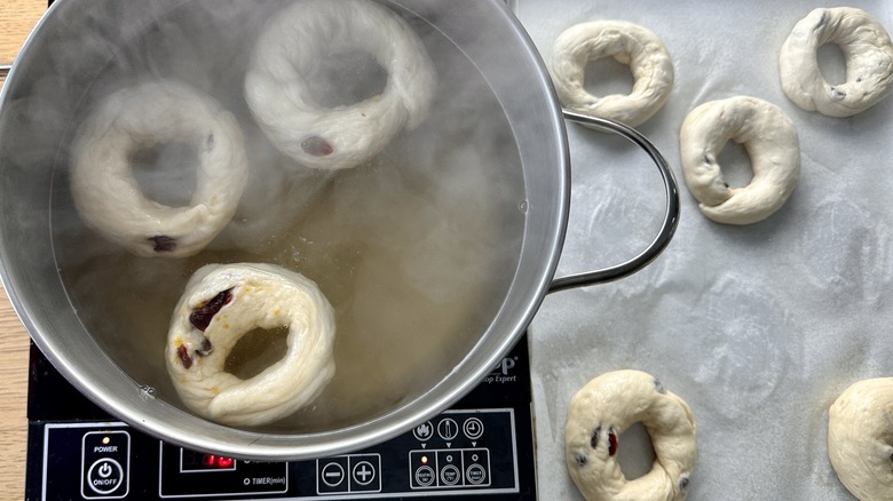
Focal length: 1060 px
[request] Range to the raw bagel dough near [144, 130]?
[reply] about 58.8 centimetres
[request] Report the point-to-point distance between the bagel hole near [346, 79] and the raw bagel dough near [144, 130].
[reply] about 11.7 centimetres
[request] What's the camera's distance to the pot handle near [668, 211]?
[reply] about 57.4 centimetres
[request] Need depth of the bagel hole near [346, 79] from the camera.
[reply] about 61.8 centimetres
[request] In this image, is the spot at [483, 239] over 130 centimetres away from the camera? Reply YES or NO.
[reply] NO
